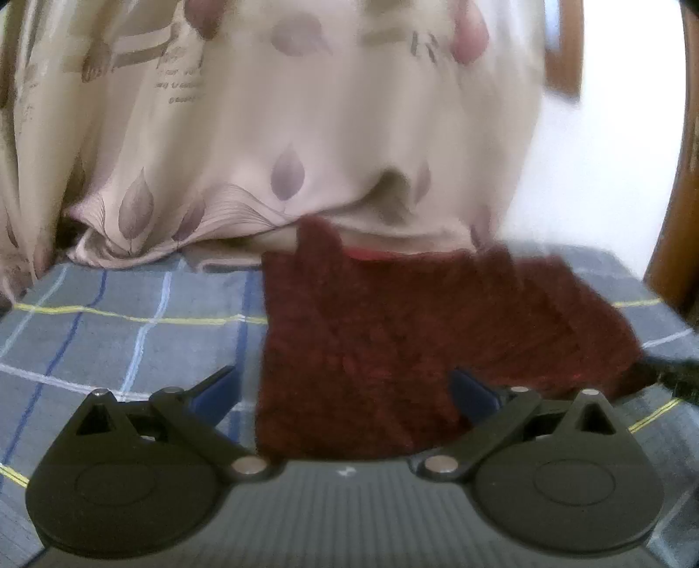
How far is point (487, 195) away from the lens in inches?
19.91

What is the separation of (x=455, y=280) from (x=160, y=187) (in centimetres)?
37.2

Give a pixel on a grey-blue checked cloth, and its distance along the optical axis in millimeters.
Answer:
(131, 340), 272 millimeters

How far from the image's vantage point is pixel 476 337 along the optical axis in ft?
0.855

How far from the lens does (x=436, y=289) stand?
31.5cm

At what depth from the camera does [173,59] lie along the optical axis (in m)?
0.253

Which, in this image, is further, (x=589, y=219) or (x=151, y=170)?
(x=589, y=219)

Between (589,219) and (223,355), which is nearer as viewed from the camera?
(223,355)

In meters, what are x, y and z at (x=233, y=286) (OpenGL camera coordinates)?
(-0.128, 0.002, -0.351)

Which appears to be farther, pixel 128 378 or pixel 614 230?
pixel 614 230

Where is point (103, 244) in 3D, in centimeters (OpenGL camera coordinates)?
(-34.0, 6.3, -35.6)

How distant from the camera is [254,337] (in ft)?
0.975

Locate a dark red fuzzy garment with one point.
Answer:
(414, 331)

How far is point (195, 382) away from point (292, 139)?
1.215ft

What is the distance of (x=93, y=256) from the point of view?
35.6 cm

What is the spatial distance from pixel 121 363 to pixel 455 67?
59.1cm

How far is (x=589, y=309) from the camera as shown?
1.021 ft

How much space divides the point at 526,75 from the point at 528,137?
114 mm

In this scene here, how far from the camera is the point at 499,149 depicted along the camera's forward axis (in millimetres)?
461
